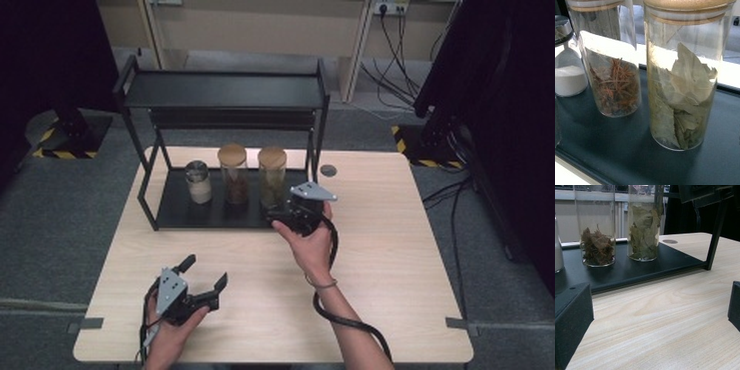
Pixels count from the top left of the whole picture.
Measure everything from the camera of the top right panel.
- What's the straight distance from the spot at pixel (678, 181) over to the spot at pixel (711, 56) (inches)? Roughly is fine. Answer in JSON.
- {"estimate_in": 5}
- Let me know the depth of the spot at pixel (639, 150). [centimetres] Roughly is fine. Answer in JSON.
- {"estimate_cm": 22}
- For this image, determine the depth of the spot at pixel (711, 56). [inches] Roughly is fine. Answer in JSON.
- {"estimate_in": 6}
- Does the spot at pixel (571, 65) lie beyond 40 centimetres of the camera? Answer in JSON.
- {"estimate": false}
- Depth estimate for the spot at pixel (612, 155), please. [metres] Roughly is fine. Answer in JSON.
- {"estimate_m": 0.22}
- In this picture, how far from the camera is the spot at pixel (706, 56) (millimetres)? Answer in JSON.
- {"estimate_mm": 148}
